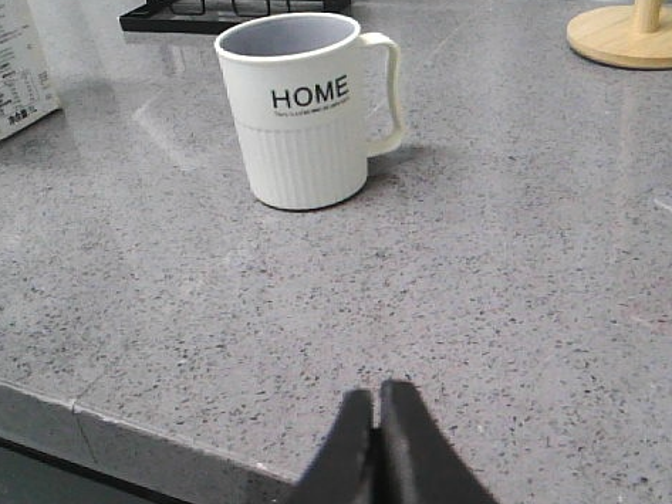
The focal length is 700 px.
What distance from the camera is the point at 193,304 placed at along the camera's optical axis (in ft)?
1.193

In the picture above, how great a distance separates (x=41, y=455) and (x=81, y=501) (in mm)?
30

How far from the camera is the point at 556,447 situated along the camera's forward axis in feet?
0.870

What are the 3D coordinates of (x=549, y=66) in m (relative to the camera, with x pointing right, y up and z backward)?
(0.178, 0.156, -0.578)

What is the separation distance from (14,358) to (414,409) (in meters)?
0.294

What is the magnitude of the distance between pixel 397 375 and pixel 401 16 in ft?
1.713

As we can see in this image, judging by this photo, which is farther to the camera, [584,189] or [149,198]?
[149,198]

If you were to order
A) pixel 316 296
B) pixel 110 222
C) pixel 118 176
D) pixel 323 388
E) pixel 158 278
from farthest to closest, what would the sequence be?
1. pixel 118 176
2. pixel 110 222
3. pixel 158 278
4. pixel 316 296
5. pixel 323 388

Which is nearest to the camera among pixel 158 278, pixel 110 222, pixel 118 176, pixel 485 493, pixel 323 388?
pixel 485 493

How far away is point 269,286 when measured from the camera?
370 millimetres

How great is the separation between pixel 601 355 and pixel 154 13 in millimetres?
674

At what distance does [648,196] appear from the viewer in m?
0.401

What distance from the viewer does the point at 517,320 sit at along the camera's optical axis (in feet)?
1.072

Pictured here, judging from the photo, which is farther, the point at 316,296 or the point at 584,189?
the point at 584,189

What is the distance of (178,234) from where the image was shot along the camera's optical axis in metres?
0.421

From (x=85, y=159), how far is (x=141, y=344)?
0.740 feet

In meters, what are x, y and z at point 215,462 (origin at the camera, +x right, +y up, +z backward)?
(-0.048, -0.084, -0.284)

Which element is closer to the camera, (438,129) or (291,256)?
(291,256)

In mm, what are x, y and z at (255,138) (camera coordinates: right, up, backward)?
(-46, 65, -403)

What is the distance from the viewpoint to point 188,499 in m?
0.307

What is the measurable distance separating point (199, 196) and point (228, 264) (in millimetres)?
84

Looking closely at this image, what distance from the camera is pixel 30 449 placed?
358 millimetres

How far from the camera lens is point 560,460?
261 mm
